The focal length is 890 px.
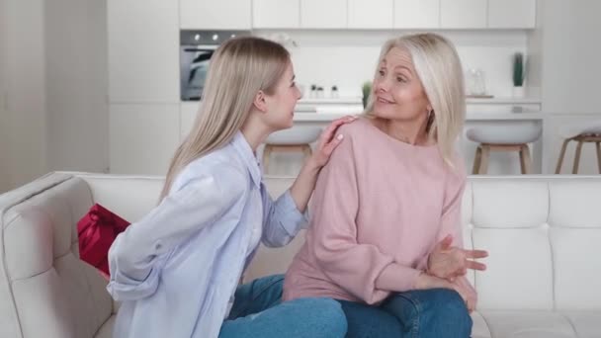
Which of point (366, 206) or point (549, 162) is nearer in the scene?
point (366, 206)

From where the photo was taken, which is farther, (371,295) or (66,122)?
(66,122)

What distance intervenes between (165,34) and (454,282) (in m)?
5.45

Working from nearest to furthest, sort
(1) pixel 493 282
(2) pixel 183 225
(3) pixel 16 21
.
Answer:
(2) pixel 183 225 < (1) pixel 493 282 < (3) pixel 16 21

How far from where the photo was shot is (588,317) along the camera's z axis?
8.02 feet

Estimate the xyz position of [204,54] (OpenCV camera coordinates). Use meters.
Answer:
(-0.77, -0.92, 7.12)

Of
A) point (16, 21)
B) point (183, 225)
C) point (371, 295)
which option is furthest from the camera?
point (16, 21)

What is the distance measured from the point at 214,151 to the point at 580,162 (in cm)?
559

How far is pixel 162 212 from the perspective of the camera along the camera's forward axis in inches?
64.7

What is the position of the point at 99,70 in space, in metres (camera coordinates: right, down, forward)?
(-1.81, -0.89, 8.01)

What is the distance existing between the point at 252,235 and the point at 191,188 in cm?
25

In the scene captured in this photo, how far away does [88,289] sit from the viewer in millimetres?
2211

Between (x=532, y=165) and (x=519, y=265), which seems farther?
(x=532, y=165)

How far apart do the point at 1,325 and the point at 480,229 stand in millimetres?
1358

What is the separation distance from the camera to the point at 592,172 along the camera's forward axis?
6.99m

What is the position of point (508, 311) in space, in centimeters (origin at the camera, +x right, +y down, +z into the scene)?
(59, 41, 253)

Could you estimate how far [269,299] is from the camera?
2.20 metres

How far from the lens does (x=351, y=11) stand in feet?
23.6

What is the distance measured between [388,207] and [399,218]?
1.5 inches

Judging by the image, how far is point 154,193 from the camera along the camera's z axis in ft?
8.30

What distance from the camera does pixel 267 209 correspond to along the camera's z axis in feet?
7.06

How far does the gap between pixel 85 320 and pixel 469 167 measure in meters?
5.24

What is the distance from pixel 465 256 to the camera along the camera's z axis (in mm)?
1882
